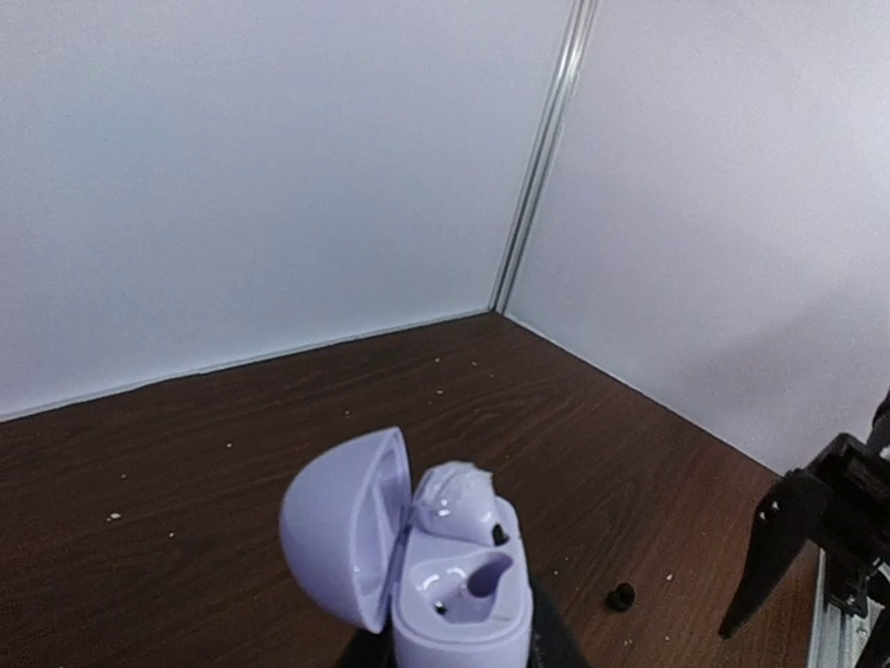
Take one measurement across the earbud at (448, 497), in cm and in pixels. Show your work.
Actual span ≈ 1.4 cm
Edges: (418, 491), (497, 509)
Apparent span = √((497 − 418)² + (509 − 491)²) = 81 px
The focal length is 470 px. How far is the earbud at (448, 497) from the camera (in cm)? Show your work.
Distance = focal length × actual span ÷ apparent span = 470 × 1.4 ÷ 81 = 8.1 cm
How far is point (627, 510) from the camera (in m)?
0.476
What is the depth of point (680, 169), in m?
0.697
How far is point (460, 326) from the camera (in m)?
0.828
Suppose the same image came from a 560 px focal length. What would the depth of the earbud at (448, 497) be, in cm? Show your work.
Distance = focal length × actual span ÷ apparent span = 560 × 1.4 ÷ 81 = 9.7 cm
